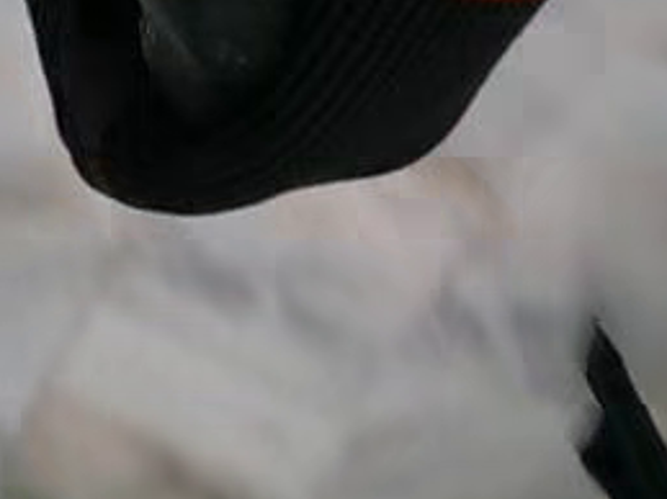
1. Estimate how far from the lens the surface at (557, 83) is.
Approximately 0.830 metres
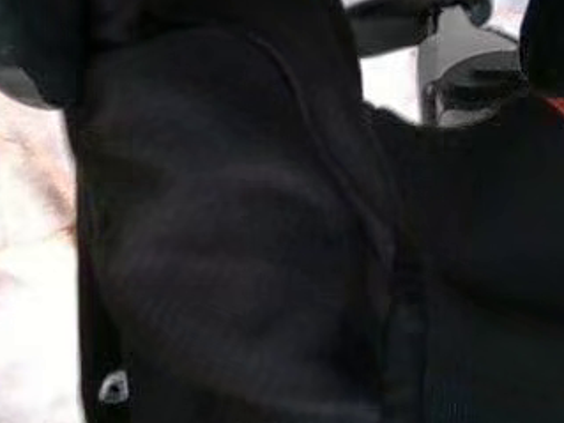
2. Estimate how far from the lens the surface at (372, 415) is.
Approximately 0.082 metres
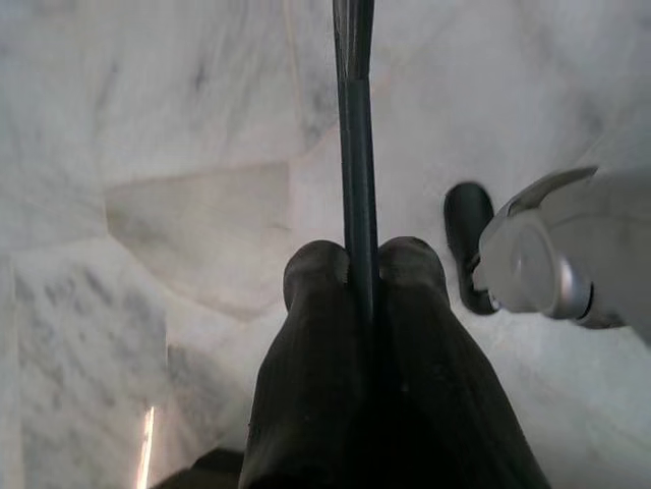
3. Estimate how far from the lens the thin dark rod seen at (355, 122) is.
Approximately 0.087 metres
